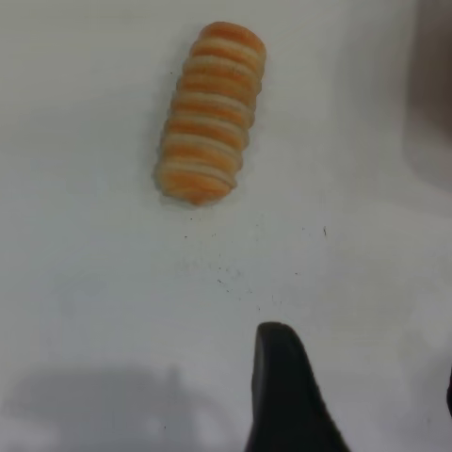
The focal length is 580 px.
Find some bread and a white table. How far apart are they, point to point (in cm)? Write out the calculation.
Bread: at (212, 113), depth ≈ 42.6 cm
White table: at (38, 282), depth ≈ 42.5 cm
Gap across the image ≈ 17.9 cm
Depth gap = 42.6 - 42.5 = 0.1 cm
Straight-line distance = sqrt(gap across the image^2 + depth gap^2) = sqrt(17.9^2 + 0.1^2) = 17.9 cm
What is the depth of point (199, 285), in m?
0.431
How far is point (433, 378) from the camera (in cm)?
42.3
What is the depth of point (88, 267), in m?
0.430
